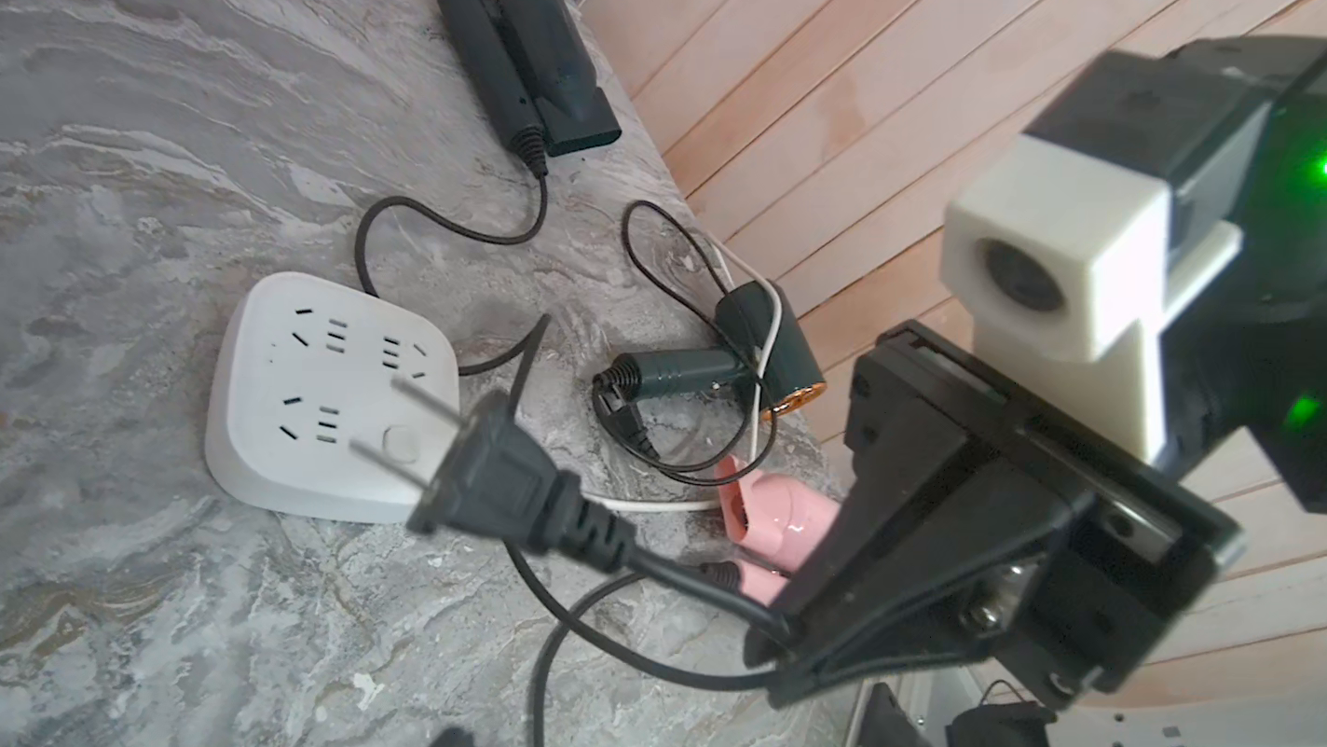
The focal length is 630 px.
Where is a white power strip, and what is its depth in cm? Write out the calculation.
Pixel: (320, 346)
Edge pixels: (303, 515), (364, 294)
Apparent size = √((364 - 303)² + (515 - 294)²) = 229 px
True size ≈ 9.7 cm
Distance from the camera = focal length × true size / apparent size = 630 × 9.7 / 229 = 26.7 cm
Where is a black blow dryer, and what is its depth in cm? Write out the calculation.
Pixel: (506, 16)
Edge pixels: (470, 80), (576, 30)
Apparent size = √((576 - 470)² + (80 - 30)²) = 117 px
True size ≈ 9.3 cm
Distance from the camera = focal length × true size / apparent size = 630 × 9.3 / 117 = 50.1 cm
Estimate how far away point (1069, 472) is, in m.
0.154
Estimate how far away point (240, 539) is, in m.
0.245
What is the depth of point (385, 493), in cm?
26.6
